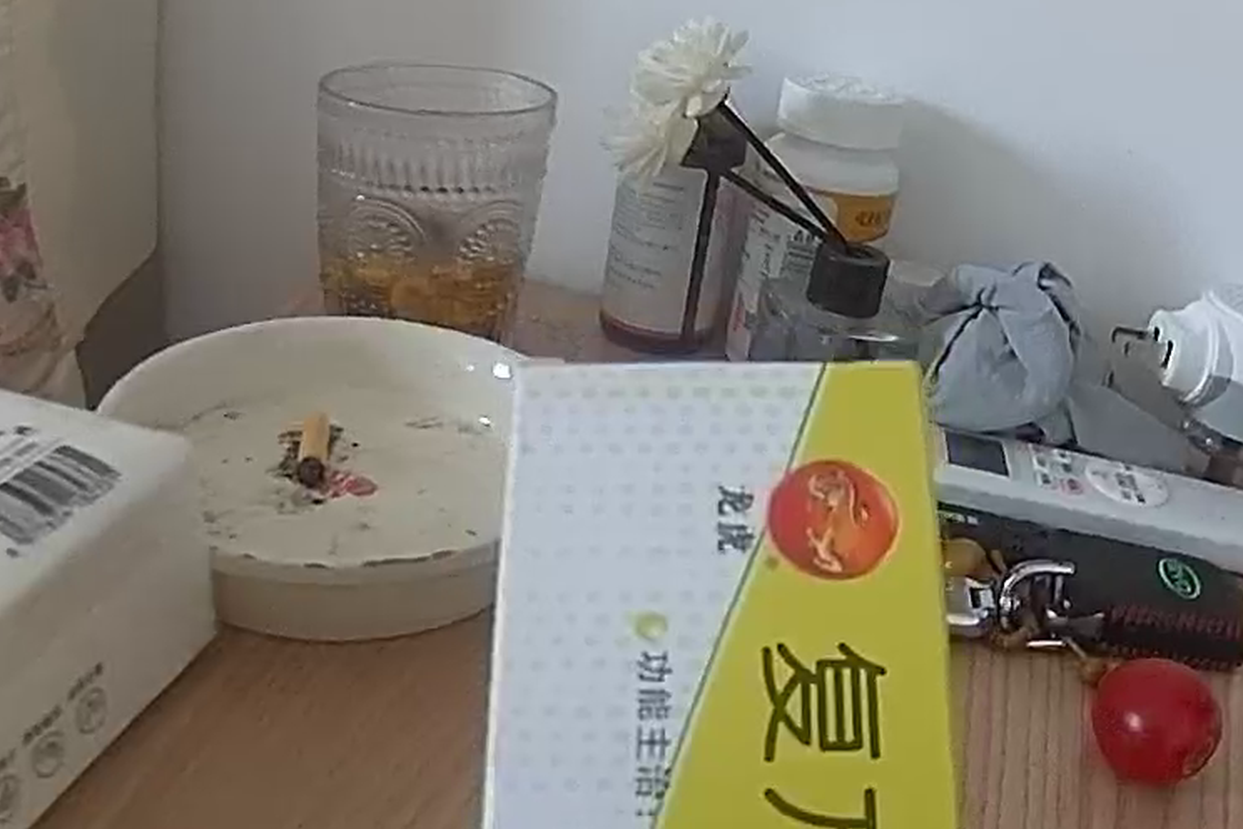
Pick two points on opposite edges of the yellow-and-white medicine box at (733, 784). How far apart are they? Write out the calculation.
Real size ≈ 4.4 cm
Opposite edges: (483, 783), (958, 785)
Size in pixels = √((958 - 483)² + (785 - 783)²) = 475 px
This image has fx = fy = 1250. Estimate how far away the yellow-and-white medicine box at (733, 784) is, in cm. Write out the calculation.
Distance from the camera = focal length × real size / size in pixels = 1250 × 4.4 / 475 = 11.6 cm
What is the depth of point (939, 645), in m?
0.115
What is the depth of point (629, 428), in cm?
11.9
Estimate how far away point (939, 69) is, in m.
0.421
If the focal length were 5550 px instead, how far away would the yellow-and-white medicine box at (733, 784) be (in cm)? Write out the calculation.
Distance from the camera = focal length × real size / size in pixels = 5550 × 4.4 / 475 = 51.4 cm
